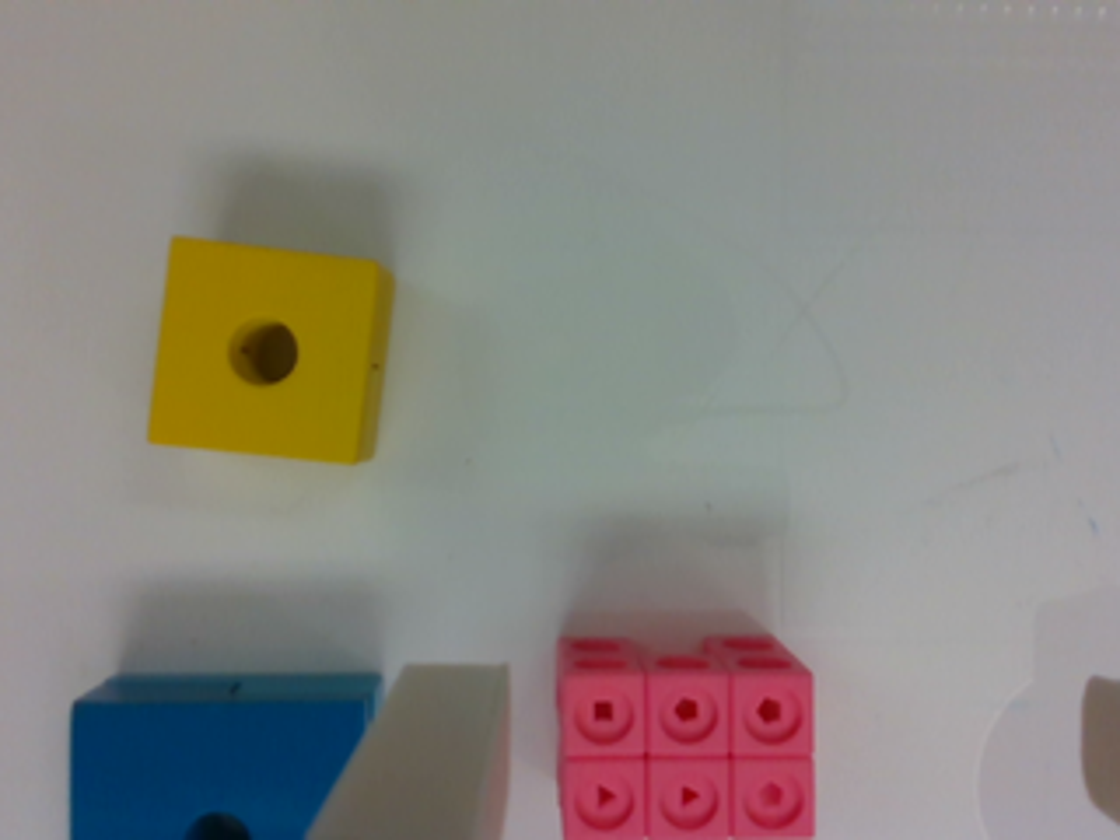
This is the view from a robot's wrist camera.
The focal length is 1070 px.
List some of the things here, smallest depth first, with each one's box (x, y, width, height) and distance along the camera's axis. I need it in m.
pink linking cube block: [564, 760, 84, 80]; 0.242 m
pink linking cube block: [644, 654, 88, 102]; 0.242 m
pink linking cube block: [648, 756, 84, 84]; 0.242 m
pink linking cube block: [732, 760, 84, 80]; 0.243 m
pink linking cube block: [704, 637, 112, 119]; 0.243 m
pink linking cube block: [556, 637, 92, 123]; 0.244 m
blue block: [70, 676, 312, 164]; 0.250 m
yellow cube block: [150, 238, 242, 224]; 0.266 m

